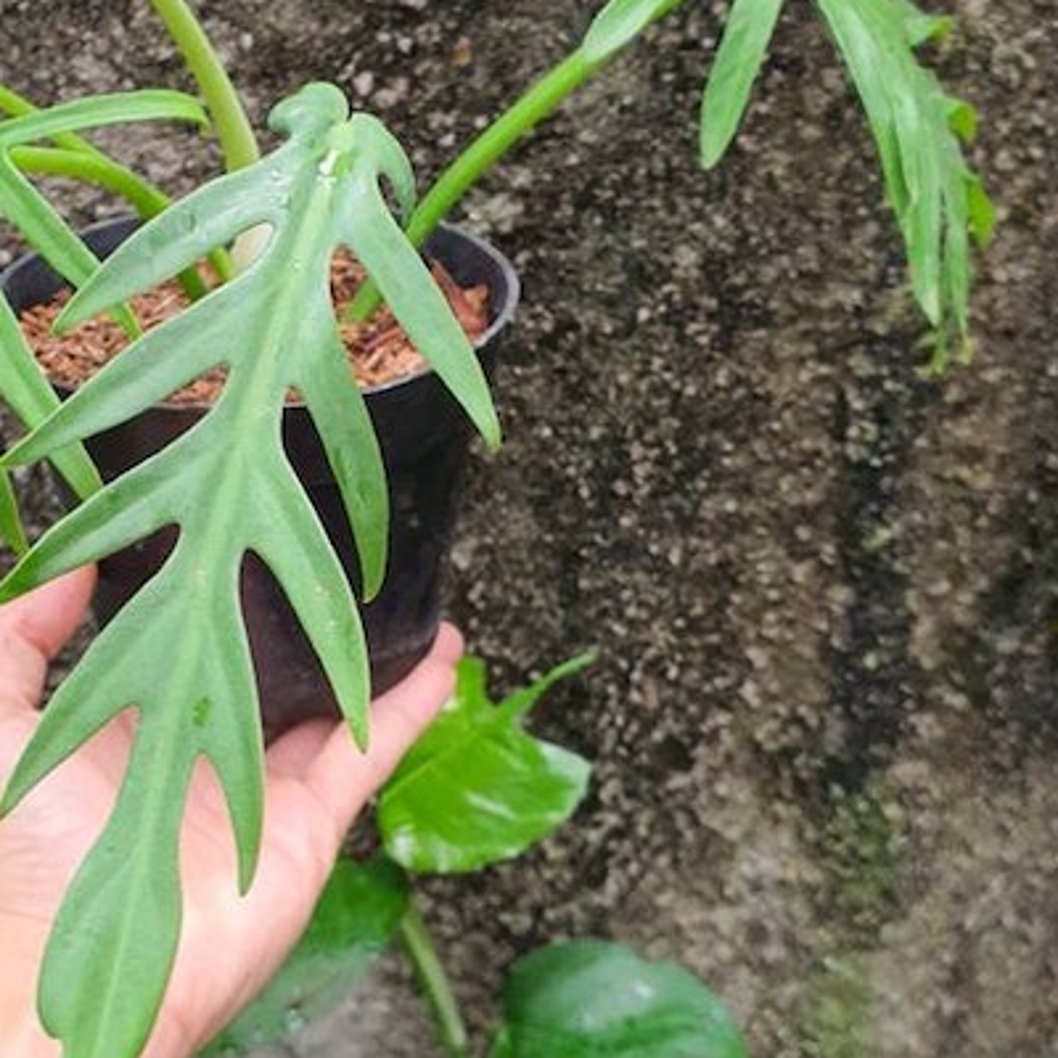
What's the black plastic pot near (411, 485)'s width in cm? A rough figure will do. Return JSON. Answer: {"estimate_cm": 13}
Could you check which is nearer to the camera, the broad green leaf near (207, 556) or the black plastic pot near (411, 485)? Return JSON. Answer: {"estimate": "broad green leaf"}
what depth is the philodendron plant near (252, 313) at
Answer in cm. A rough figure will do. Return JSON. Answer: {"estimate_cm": 49}
